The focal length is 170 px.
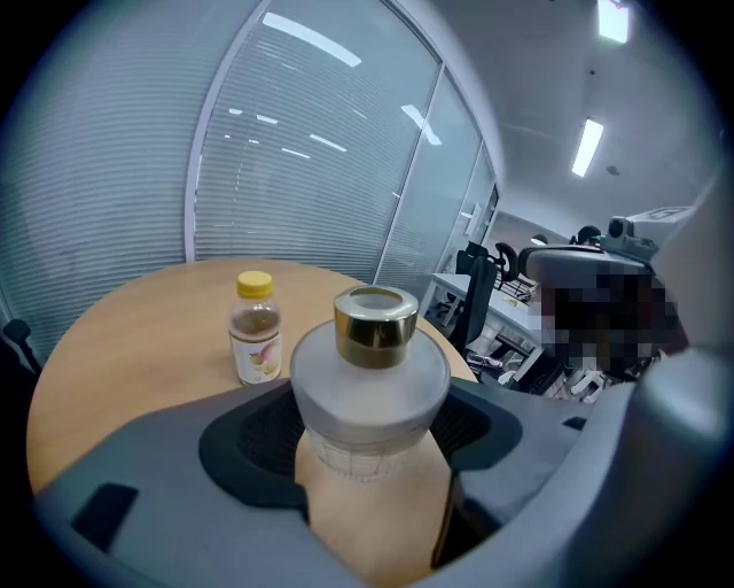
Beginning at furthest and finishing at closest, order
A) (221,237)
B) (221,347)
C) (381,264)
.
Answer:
(381,264) > (221,237) > (221,347)

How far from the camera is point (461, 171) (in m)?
1.402

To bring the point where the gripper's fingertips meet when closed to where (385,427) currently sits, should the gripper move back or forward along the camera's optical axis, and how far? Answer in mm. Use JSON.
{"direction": "back", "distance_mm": 62}

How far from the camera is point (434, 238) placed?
163.0 cm

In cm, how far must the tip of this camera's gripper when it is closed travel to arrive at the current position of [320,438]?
5.9

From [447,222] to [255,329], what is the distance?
1970 mm

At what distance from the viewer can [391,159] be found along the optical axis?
0.870 meters

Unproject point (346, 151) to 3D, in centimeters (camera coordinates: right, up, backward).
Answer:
(-9.5, 69.2, -69.1)

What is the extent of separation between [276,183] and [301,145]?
19.1cm

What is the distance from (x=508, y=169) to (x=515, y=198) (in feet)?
1.924

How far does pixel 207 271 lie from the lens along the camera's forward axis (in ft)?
1.494

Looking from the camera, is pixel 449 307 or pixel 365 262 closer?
pixel 365 262

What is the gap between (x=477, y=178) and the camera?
170.4 centimetres

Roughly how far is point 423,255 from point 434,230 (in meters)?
0.266

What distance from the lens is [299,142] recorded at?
54.9 cm

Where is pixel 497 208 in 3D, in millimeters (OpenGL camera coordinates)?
(2731, 1812, -2906)

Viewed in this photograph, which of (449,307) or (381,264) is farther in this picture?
(449,307)

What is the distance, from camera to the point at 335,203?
2.658 feet

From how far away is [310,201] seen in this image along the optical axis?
0.721 metres

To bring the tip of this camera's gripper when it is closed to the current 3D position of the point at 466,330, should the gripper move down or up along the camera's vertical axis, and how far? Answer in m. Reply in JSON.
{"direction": "down", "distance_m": 0.095}

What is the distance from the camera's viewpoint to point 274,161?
53.3 centimetres

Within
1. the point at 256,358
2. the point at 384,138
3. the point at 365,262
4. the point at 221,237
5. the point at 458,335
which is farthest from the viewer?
the point at 365,262

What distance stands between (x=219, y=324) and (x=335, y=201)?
2.460 ft

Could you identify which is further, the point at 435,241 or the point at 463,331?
the point at 435,241

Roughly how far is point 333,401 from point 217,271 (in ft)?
2.153

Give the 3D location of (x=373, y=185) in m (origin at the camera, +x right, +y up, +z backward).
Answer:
(0.038, 0.624, -0.891)

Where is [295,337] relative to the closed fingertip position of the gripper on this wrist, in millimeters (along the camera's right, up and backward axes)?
(-159, -36, -238)
